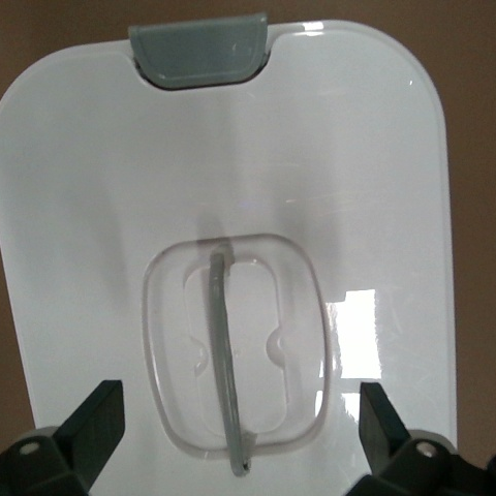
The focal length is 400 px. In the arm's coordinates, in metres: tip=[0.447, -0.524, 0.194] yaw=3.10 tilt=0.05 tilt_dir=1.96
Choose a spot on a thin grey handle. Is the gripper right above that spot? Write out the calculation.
Thin grey handle: at (223, 352)
Going straight down, the gripper lands at: (246, 347)
Error right in the image ≈ -0.013 m
Error up in the image ≈ -0.004 m
Image right, in the arm's axes = (cos(yaw), sin(yaw)) = (cos(3.10), sin(3.10)) = (-0.999, 0.042)
Image up, in the arm's axes = (-sin(yaw), cos(yaw)) = (-0.042, -0.999)
Move = error right · image right + error up · image up = -0.013 · (-0.999, 0.042) + (-0.004) · (-0.042, -0.999) = (0.013, 0.003) m
New position = tip + move = (0.447, -0.524) + (0.013, 0.003) = (0.460, -0.521) m
Distance to move = √(0.013² + 0.003²) = 0.013 m
Lined up (within 0.02 m)? 0.013 < 0.02, so yes
